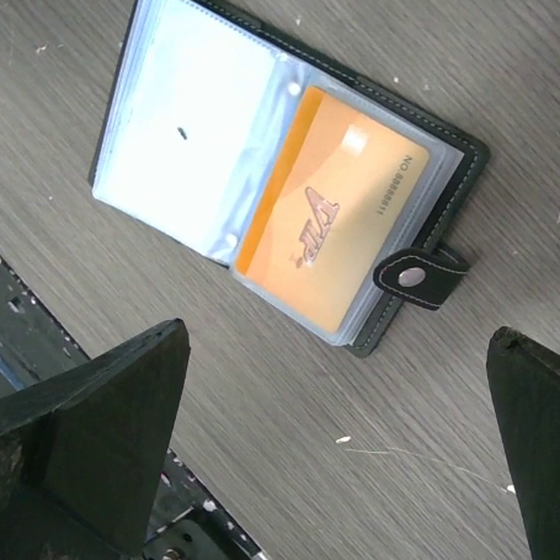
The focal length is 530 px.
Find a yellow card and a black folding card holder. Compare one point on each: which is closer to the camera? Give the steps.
Yellow card: pixel (350, 165), depth ≈ 20.0 cm
Black folding card holder: pixel (419, 267), depth ≈ 17.9 cm
Depths: 17.9 < 20.0
Answer: black folding card holder
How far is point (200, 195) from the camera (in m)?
0.229
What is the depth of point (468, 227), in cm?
20.5
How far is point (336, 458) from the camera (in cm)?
26.2
